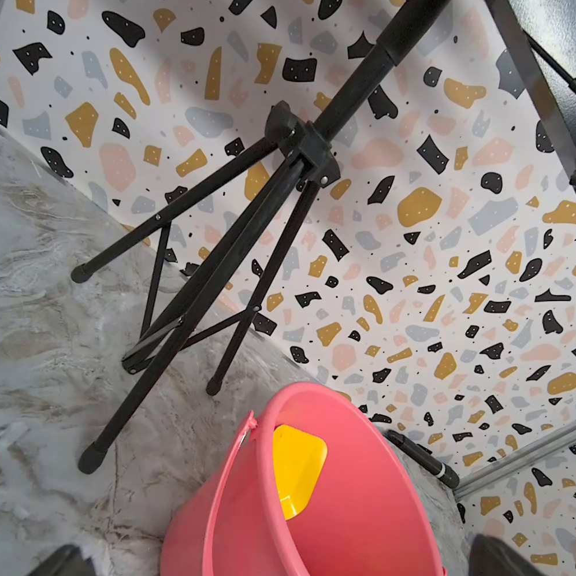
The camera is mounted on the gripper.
Please estimate the fingertips' distance from the pink bucket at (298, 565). Answer in cm. Digits only.
=> 14.4
